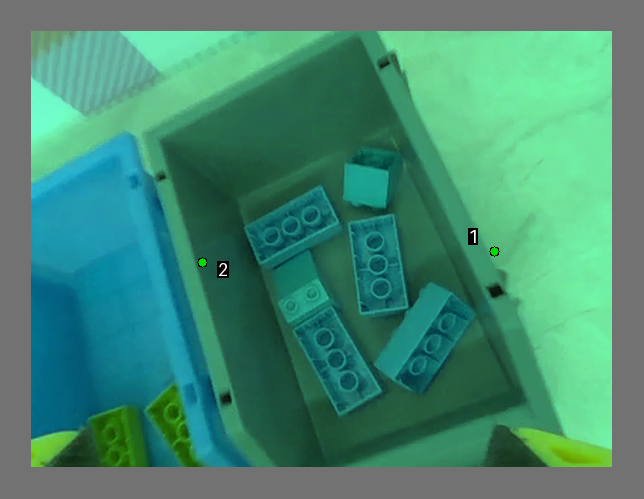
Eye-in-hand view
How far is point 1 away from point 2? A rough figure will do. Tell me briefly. Best guess: 19cm.
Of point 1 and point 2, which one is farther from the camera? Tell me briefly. Looks like point 1.
